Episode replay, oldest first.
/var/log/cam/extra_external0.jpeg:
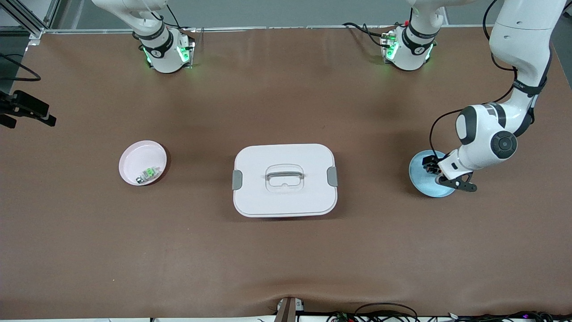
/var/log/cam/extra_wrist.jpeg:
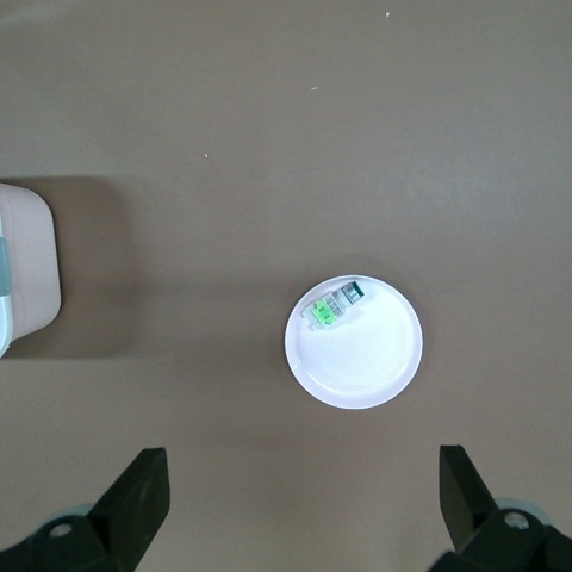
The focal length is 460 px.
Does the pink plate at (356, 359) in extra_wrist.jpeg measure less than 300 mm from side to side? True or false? True
